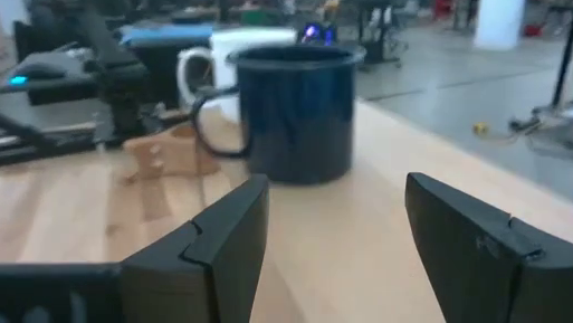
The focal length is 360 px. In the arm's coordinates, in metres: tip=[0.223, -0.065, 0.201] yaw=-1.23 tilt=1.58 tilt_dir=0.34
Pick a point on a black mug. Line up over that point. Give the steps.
Black mug: at (301, 112)
Going straight down, the gripper lands: below the picture
Offset right in the picture ~ -0.011 m
Offset up in the picture ~ 0.131 m
Picture right, in the arm's axes = (cos(yaw), sin(yaw)) = (cos(-1.23), sin(-1.23)) = (0.334, -0.942)
Picture up, in the arm's axes = (-sin(yaw), cos(yaw)) = (0.942, 0.334)
Move = offset right * picture right + offset up * picture up = -0.011 * (0.334, -0.942) + 0.131 * (0.942, 0.334) = (0.120, 0.054) m
Goal = tip + move = (0.223, -0.065) + (0.120, 0.054) = (0.343, -0.011) m
Distance to move = sqrt(0.120**2 + 0.054**2) = 0.132 m
Lined up before moving (within 0.02 m)? 0.132 >= 0.02, so no
